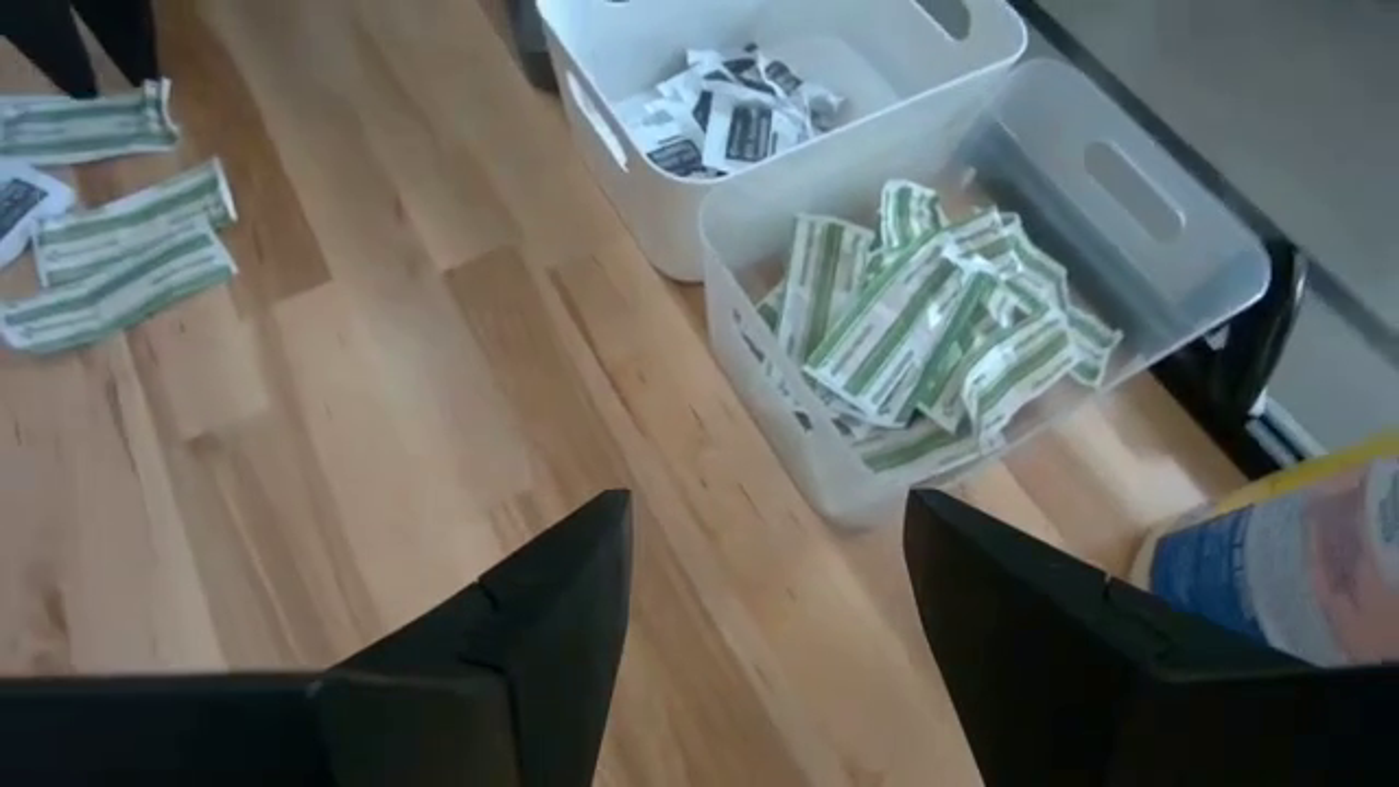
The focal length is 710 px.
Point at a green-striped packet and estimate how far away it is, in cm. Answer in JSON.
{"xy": [833, 241], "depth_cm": 30.2}
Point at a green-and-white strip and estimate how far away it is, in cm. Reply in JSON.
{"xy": [90, 239], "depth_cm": 32.4}
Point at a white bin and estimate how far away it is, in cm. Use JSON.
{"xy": [866, 47], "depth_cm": 40.3}
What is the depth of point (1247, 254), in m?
0.277
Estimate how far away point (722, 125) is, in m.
0.336
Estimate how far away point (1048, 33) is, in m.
1.733
